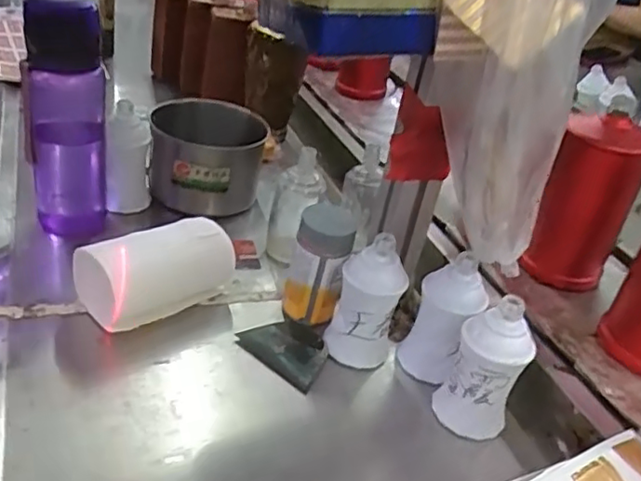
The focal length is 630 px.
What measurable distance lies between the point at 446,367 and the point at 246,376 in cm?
17.5

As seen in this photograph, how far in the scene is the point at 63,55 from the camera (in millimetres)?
550

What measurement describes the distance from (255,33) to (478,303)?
20.62 inches

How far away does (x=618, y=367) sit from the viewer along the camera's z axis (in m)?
0.59

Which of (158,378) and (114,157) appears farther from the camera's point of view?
(114,157)

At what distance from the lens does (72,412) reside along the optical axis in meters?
0.45

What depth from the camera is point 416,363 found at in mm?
562

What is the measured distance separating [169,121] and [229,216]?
15.1 centimetres

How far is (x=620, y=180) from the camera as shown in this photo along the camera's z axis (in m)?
0.62

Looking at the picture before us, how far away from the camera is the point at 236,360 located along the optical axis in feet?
1.76

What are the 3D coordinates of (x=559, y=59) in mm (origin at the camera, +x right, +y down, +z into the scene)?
(152, -115, 413)

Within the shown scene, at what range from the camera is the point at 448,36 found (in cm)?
44.0

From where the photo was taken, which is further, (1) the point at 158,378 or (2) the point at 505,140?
(1) the point at 158,378

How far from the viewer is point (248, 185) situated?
0.76m

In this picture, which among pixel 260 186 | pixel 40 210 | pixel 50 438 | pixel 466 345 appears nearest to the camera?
pixel 50 438

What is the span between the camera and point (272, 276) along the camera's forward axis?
0.68 m

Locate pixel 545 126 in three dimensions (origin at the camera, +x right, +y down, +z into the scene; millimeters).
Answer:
(145, -74, 417)

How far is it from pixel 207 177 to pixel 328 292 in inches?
8.27

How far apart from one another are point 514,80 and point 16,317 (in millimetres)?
434

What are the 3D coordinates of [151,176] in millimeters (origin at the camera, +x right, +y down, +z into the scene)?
(-193, -73, 707)

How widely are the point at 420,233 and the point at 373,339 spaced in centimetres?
11.8

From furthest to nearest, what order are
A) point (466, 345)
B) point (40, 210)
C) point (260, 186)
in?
point (260, 186) → point (40, 210) → point (466, 345)

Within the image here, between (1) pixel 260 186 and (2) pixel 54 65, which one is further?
(1) pixel 260 186
